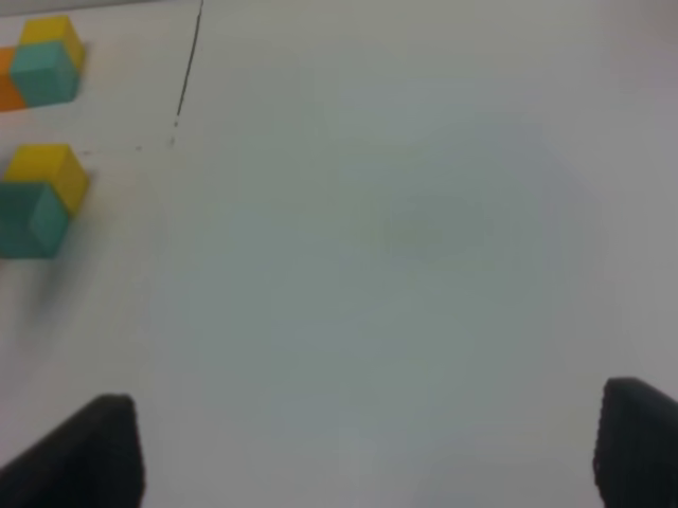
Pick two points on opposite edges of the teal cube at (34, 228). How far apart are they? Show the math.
Physical size ≈ 4.9 cm
Edge pixels: (34, 183), (34, 257)
Apparent size = 257 − 183 = 74 px
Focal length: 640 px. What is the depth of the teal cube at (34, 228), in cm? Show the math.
Depth = focal length × physical size / apparent size = 640 × 4.9 / 74 = 42.4 cm
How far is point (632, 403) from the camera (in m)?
0.106
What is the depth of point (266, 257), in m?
0.429
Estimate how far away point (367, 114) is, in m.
0.515
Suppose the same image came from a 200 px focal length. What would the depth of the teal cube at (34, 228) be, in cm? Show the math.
Depth = focal length × physical size / apparent size = 200 × 4.9 / 74 = 13.2 cm
